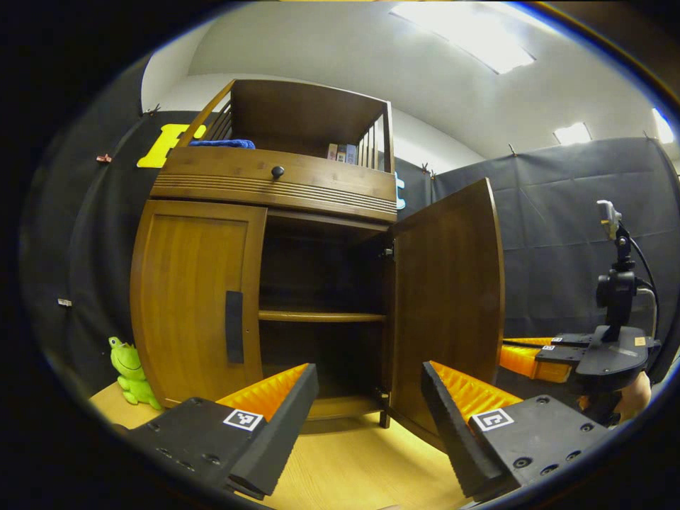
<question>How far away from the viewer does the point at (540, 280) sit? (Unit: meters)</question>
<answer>0.792 meters.</answer>
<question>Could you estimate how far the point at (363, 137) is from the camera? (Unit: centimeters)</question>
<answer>88.6 centimeters.</answer>
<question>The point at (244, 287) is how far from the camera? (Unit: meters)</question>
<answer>0.399 meters.</answer>
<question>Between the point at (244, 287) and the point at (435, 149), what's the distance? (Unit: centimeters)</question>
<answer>229.9 centimeters.</answer>
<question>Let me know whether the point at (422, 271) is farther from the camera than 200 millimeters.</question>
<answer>Yes.</answer>
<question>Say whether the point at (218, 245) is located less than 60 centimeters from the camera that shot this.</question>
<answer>Yes.</answer>
